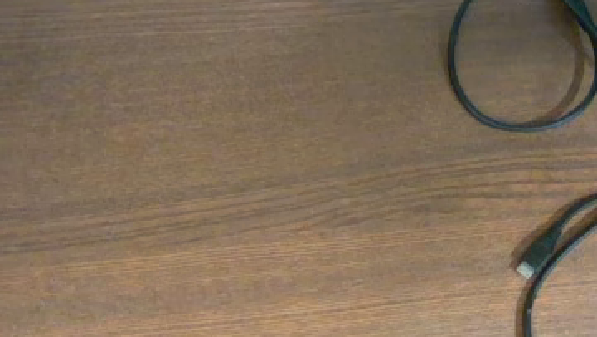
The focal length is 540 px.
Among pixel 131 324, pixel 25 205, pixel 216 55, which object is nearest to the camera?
pixel 131 324

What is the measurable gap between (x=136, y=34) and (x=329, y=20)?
0.518ft

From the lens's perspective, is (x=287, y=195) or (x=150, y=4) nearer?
(x=287, y=195)

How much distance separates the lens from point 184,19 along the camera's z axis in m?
0.459

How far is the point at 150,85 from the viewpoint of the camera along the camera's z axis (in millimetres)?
440

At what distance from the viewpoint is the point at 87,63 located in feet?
1.463

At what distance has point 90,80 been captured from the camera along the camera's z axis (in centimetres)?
44.2

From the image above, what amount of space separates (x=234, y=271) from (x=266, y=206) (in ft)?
0.177

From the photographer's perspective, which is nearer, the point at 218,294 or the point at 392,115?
the point at 218,294

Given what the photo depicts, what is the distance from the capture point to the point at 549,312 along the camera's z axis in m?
0.383

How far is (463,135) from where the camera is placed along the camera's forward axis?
16.80 inches

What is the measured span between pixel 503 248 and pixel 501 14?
20.1cm

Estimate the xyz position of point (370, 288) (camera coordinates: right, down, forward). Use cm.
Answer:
(5.3, 8.8, 38.9)

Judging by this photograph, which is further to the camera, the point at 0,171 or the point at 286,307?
the point at 0,171

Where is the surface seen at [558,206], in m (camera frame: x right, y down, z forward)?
(0.202, 0.030, 0.408)

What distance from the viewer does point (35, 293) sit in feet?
1.277

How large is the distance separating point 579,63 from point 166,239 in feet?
1.191

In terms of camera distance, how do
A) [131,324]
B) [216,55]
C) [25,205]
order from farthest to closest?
1. [216,55]
2. [25,205]
3. [131,324]

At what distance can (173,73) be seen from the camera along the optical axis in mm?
443

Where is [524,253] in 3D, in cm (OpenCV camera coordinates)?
(17.1, 6.4, 39.7)

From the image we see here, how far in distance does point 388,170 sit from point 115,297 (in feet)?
0.737

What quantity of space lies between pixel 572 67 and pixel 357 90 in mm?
182

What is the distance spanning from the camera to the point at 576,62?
44.7cm
